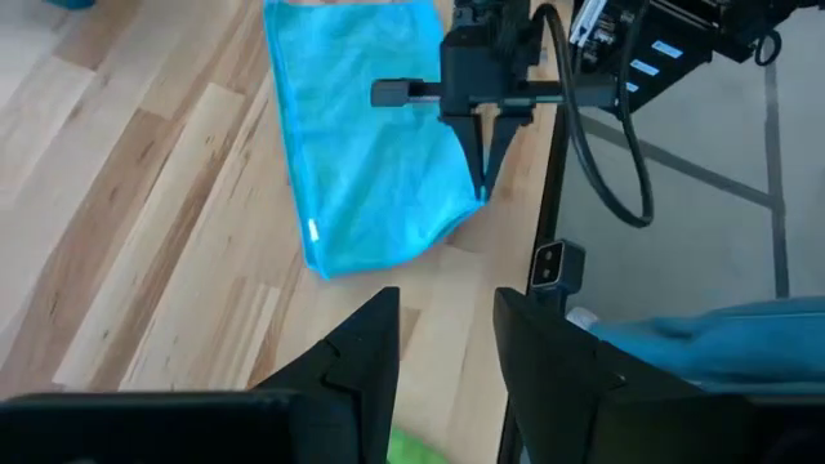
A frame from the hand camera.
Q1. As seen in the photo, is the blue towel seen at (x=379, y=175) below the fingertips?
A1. no

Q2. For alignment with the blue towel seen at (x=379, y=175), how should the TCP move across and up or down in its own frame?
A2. left by 1.8 inches, down by 1.2 inches

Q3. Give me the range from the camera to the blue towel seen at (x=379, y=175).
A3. 16.1 inches

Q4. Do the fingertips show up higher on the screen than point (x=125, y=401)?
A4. yes

